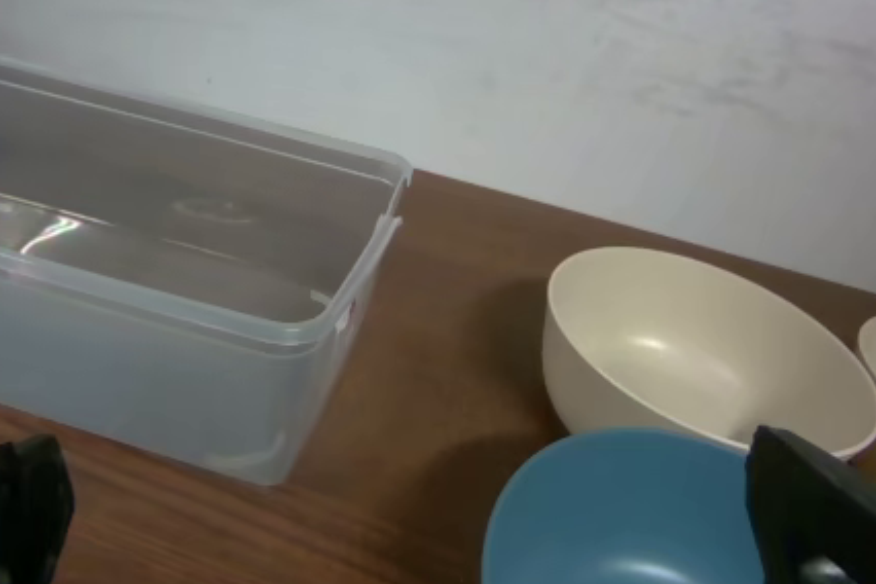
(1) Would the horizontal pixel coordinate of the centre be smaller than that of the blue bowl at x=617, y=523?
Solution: Yes
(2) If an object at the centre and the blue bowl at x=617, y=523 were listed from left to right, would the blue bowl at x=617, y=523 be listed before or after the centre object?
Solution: After
